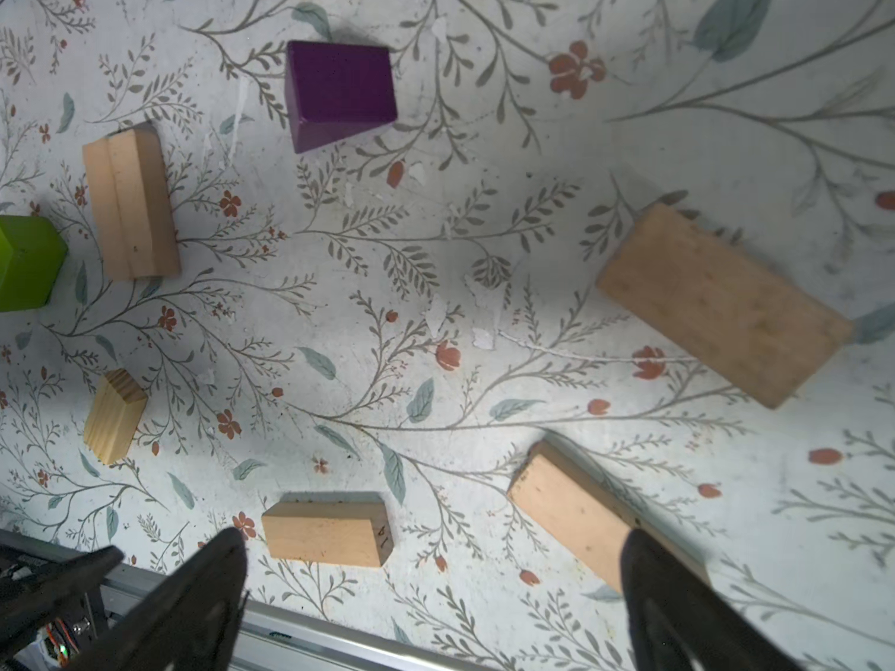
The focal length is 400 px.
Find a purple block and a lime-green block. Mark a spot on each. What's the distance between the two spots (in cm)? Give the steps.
Purple block: pixel (337, 77), depth ≈ 16.4 cm
Lime-green block: pixel (25, 248), depth ≈ 26.2 cm
Offset in the image plane ≈ 23.4 cm
Depth offset = 26.2 − 16.4 = 9.8 cm
Straight-line distance = √(offset in the image plane² + depth offset²) = √(23.4² + 9.8²) = 25.4 cm
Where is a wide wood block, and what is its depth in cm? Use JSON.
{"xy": [701, 292], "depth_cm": 11.7}
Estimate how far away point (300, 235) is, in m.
0.205
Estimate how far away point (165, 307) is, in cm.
25.3
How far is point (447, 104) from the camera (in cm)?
16.6
